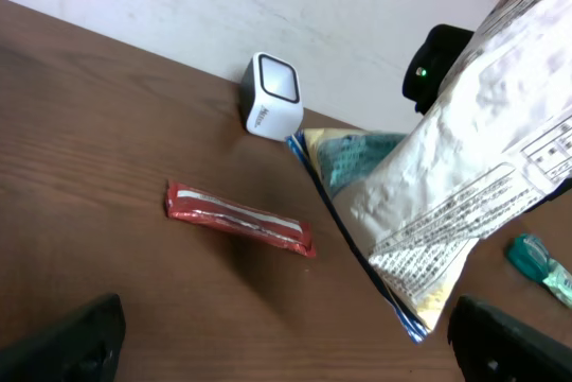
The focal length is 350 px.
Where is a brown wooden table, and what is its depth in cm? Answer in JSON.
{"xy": [60, 180], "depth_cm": 31.4}
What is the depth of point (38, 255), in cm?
26.0
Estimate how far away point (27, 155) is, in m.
0.31
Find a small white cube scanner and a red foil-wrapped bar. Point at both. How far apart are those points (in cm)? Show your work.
Small white cube scanner: pixel (272, 98), depth ~ 51.4 cm
Red foil-wrapped bar: pixel (240, 216), depth ~ 39.2 cm
Gap across the image ~ 17.1 cm
Depth gap = 51.4 - 39.2 = 12.2 cm
Distance = sqrt(gap across the image**2 + depth gap**2) = sqrt(17.1**2 + 12.2**2) = 21.0 cm
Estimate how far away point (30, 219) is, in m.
0.28
